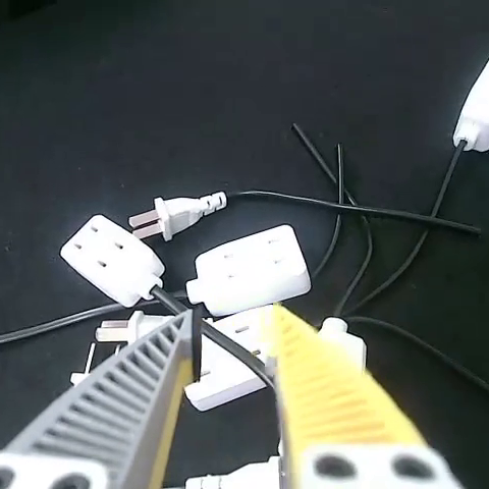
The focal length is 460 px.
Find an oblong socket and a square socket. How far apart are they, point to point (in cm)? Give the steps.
Oblong socket: pixel (249, 267), depth ≈ 20.6 cm
Square socket: pixel (111, 261), depth ≈ 21.6 cm
Gap across the image ≈ 6.4 cm
Depth gap = 21.6 − 20.6 = 1.0 cm
Distance = √(gap across the image² + depth gap²) = √(6.4² + 1.0²) = 6.5 cm
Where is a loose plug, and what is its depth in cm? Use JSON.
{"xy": [174, 215], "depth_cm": 23.0}
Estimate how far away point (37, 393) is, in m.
0.21
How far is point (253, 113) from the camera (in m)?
0.28
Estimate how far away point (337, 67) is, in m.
0.28
